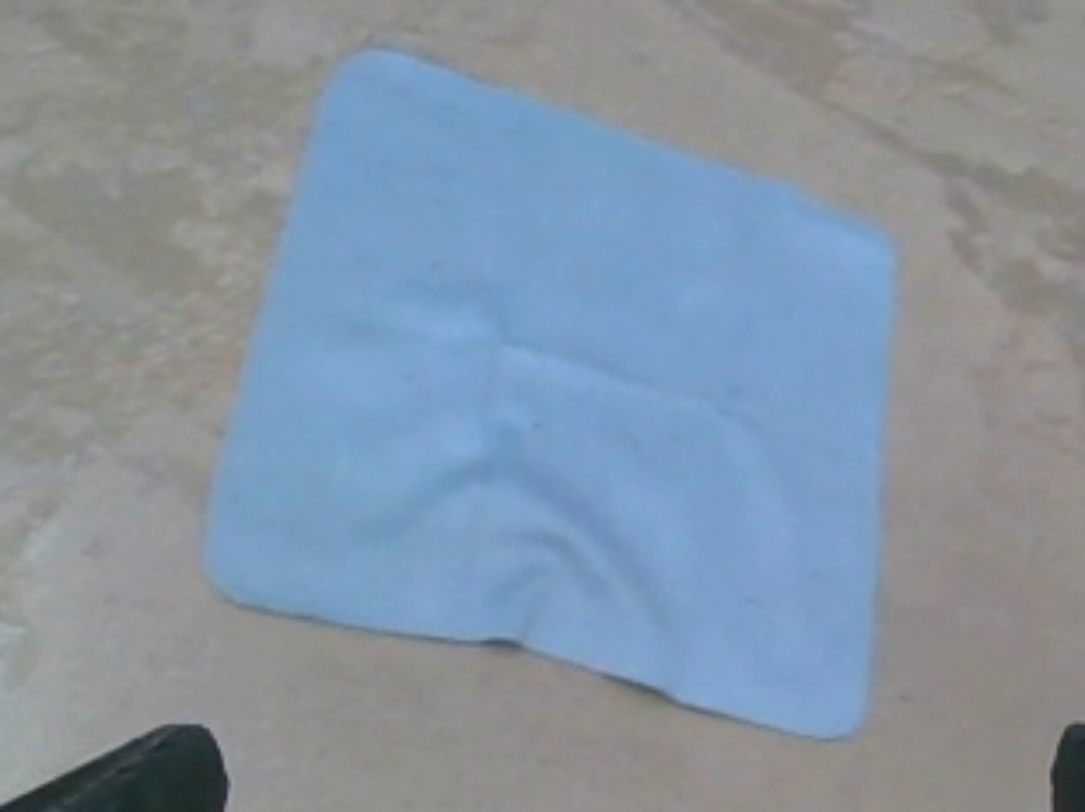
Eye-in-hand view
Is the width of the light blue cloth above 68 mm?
yes
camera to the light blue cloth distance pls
about 288 mm
